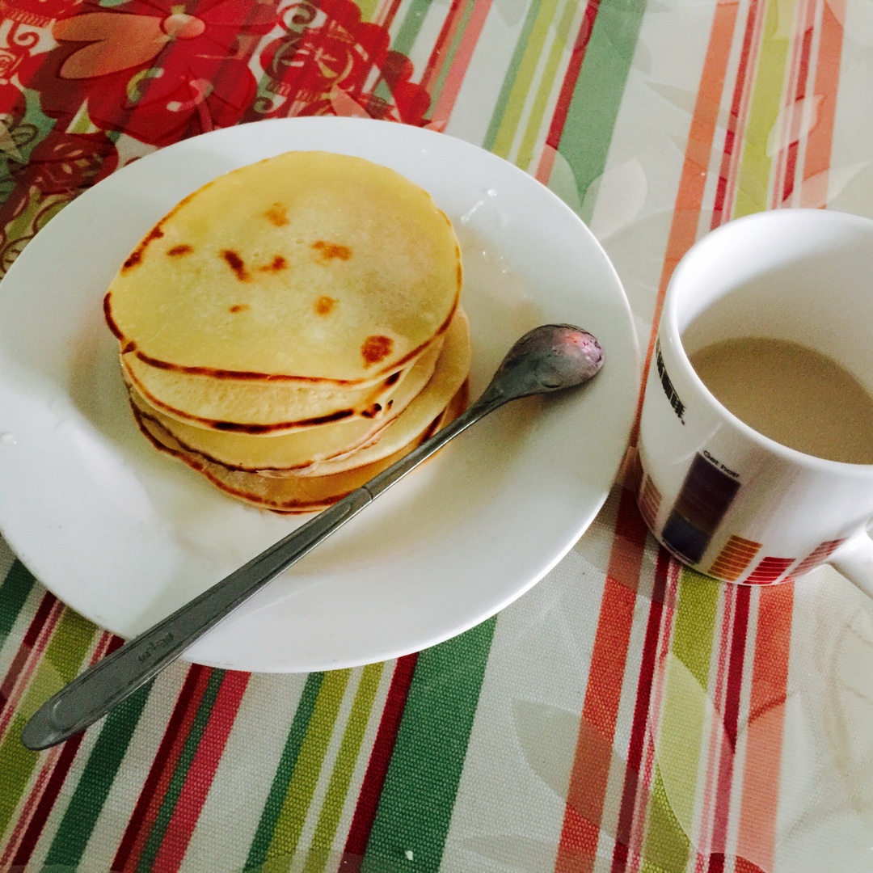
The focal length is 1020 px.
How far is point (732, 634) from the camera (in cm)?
31.6
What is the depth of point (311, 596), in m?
0.295
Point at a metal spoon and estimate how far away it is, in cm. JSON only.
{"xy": [208, 609], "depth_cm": 28.5}
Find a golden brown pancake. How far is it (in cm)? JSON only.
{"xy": [293, 275], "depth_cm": 33.3}
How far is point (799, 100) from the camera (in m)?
0.438
